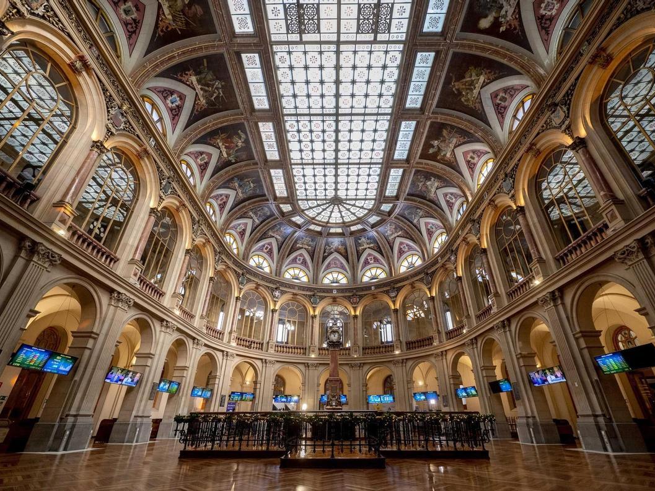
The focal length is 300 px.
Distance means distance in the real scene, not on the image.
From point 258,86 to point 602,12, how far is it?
13.5 metres

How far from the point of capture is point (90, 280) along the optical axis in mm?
10421

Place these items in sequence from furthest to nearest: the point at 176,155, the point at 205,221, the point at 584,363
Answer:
the point at 205,221, the point at 176,155, the point at 584,363

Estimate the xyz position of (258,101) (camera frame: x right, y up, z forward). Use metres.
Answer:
(-3.64, 7.68, 16.23)

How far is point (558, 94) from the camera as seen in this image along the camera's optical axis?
10.8 meters

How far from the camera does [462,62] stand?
13.8 m

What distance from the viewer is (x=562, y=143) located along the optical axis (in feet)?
36.4

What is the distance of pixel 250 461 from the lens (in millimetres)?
7777

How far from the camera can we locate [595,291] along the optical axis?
33.0ft

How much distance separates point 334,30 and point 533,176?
35.0ft

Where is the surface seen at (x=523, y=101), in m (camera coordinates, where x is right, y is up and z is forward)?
(8.62, 6.33, 13.23)

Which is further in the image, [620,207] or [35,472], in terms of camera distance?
[620,207]

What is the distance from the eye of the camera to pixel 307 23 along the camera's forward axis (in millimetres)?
13144

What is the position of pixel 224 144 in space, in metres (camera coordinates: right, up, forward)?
(-6.00, 5.88, 17.78)

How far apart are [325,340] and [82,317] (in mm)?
17909

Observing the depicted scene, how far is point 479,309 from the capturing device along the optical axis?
1724 centimetres

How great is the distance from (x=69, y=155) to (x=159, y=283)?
7037 mm

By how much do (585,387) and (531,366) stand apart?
346 centimetres

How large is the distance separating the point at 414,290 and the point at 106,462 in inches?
819

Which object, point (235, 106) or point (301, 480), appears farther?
point (235, 106)

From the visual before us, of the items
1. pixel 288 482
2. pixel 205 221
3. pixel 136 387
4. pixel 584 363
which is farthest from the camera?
pixel 205 221

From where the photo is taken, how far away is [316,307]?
26130mm
